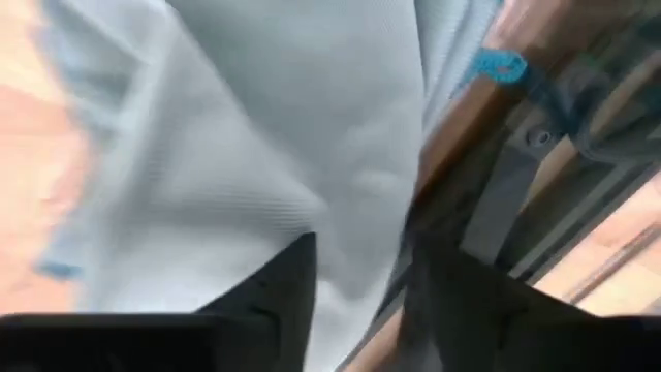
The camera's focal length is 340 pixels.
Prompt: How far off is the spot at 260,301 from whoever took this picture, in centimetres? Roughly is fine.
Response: The depth is 6 centimetres.

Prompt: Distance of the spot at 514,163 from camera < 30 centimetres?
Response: Yes

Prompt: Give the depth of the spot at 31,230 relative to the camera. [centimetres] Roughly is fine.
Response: About 16 centimetres from the camera.

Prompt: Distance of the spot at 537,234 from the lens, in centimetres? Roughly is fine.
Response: That's 16 centimetres.

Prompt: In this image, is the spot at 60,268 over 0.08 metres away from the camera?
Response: Yes

